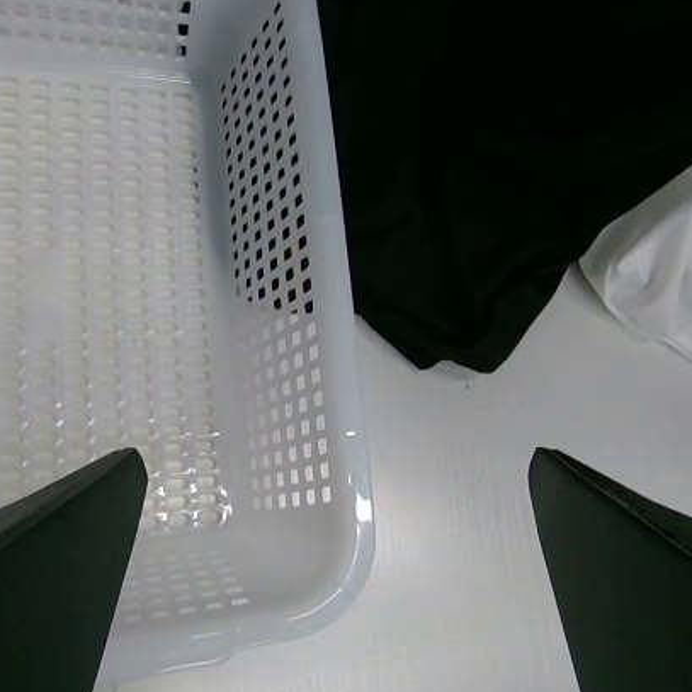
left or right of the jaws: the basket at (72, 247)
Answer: The side of the gripper that the basket at (72, 247) is on is the left.
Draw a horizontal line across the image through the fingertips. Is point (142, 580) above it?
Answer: No.
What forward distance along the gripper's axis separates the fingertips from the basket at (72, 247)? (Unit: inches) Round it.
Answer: Measured along the approach axis, the fingertips are short of the basket at (72, 247) by 8 inches.
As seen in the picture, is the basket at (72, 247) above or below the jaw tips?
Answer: In the picture, the basket at (72, 247) is above the jaw tips.
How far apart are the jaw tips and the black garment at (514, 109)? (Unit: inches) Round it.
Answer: The gap from the gripper tips to the black garment at (514, 109) is around 11 inches.
